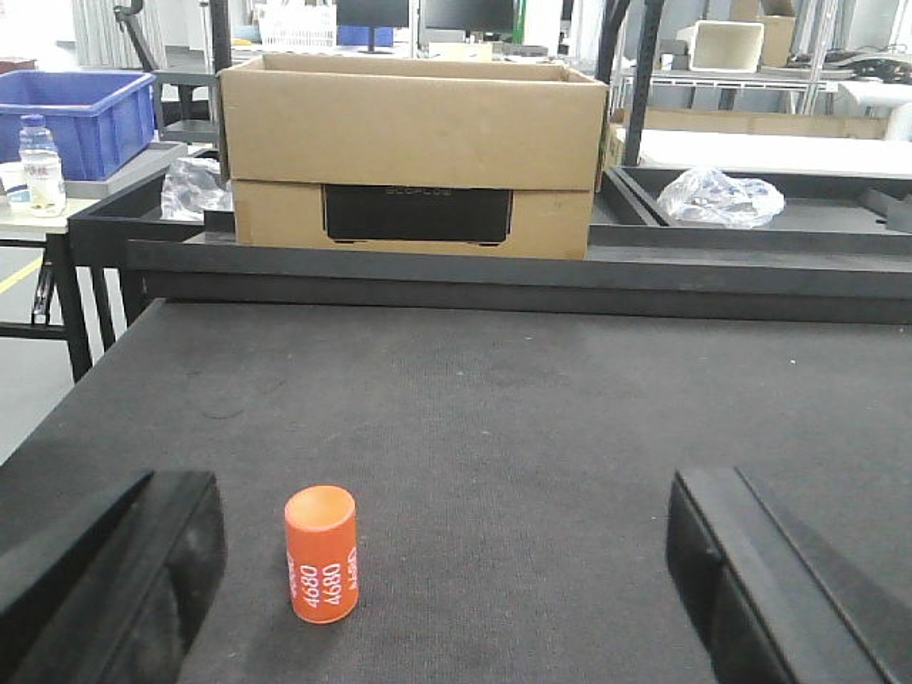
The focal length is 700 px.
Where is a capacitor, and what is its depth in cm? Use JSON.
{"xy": [321, 555], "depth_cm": 43.2}
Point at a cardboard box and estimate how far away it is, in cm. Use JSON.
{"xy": [411, 141], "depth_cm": 84.5}
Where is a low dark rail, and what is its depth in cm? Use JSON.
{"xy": [500, 278], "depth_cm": 89.2}
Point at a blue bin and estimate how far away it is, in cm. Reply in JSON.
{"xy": [71, 123], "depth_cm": 134.0}
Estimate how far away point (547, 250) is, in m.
0.916
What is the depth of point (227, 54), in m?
1.662
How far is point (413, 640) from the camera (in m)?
0.448
